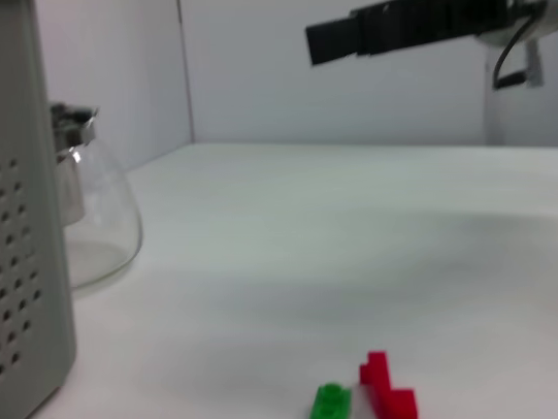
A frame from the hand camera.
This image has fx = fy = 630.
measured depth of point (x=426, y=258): 45 centimetres
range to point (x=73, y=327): 32 centimetres
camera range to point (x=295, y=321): 38 centimetres
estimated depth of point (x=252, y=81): 85 centimetres
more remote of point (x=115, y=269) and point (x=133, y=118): point (x=133, y=118)
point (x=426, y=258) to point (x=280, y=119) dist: 45 centimetres
